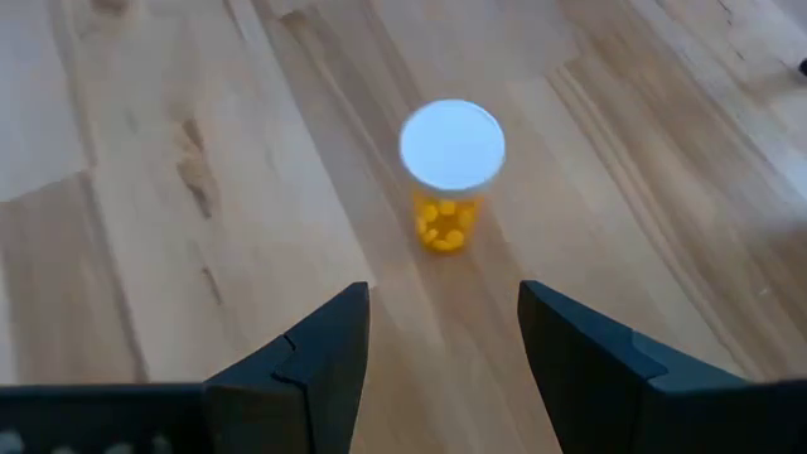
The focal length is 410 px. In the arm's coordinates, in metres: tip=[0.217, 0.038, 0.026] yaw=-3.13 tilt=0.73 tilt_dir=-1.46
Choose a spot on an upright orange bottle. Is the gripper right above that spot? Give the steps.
Upright orange bottle: pixel (450, 177)
Spot straight below the gripper: (450, 320)
Gap right in the image: about 0.000 m
Gap up in the image: about 0.025 m
Image right, in the arm's axes = (cos(yaw), sin(yaw)) = (cos(-3.13), sin(-3.13)) = (-1.000, -0.012)
Image up, in the arm's axes = (-sin(yaw), cos(yaw)) = (0.012, -1.000)
Move = gap right * image right + gap up * image up = 0.000 * (-1.000, -0.012) + 0.025 * (0.012, -1.000) = (0.000, -0.025) m
Goal = tip + move = (0.217, 0.038) + (0.000, -0.025) = (0.217, 0.013) m
Length of the move = sqrt(0.000^2 + (-0.025)^2) = 0.025 m
Lined up (within 0.02 m)? 0.025 >= 0.02, so no
